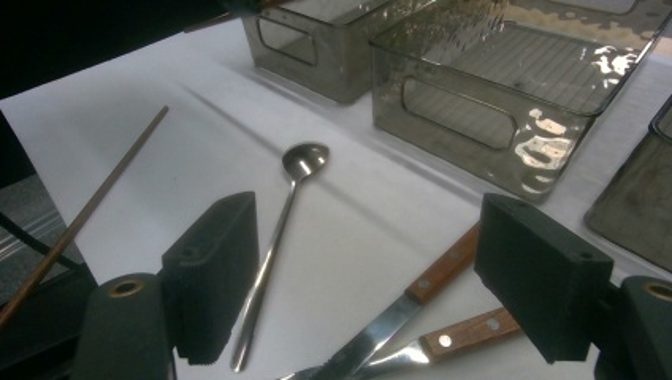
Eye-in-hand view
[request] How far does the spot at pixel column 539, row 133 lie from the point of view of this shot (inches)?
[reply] Approximately 7.8 inches.
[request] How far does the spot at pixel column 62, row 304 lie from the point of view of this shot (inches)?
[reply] Approximately 11.8 inches.
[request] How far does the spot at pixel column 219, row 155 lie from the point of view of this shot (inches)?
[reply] Approximately 11.7 inches.
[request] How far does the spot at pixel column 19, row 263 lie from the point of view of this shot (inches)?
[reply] Approximately 40.1 inches.
